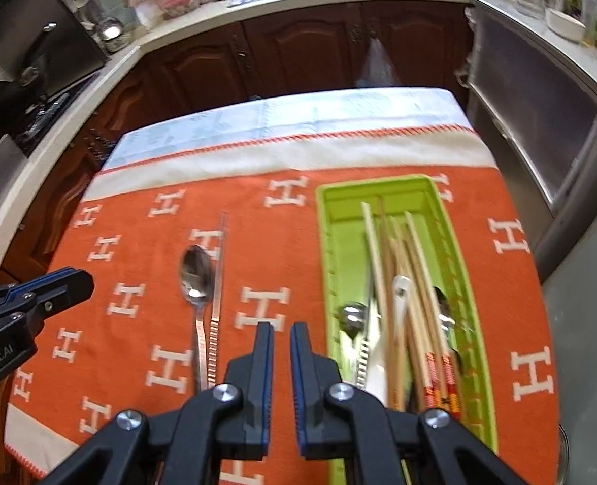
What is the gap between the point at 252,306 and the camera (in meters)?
0.30

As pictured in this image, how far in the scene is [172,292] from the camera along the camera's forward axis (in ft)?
1.06

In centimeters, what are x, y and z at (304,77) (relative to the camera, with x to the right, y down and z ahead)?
(2.5, -54.5, 93.0)

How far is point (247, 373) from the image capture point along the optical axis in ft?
0.29

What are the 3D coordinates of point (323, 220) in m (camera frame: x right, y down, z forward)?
(0.023, -0.020, 0.284)

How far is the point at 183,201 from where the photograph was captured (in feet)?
1.32

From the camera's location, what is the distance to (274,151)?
0.42 metres

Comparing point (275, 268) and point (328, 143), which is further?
point (328, 143)

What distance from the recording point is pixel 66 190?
0.55 m

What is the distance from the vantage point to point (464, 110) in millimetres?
979

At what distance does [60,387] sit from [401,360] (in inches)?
15.30

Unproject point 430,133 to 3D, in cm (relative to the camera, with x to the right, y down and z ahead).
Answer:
(18.6, -15.1, 39.0)

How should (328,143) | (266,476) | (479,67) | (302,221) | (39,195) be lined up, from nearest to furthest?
(266,476) → (302,221) → (328,143) → (39,195) → (479,67)

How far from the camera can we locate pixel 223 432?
2.63 inches

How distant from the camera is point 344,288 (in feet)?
0.95

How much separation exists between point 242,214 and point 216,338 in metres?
0.15

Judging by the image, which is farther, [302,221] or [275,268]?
[302,221]

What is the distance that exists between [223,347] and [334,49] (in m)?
0.93

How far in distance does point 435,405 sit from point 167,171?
465 millimetres

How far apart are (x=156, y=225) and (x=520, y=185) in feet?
2.84

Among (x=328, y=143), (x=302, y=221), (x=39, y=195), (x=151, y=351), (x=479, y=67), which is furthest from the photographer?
(x=479, y=67)

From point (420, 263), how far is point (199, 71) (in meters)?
0.96

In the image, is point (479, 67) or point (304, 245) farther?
point (479, 67)
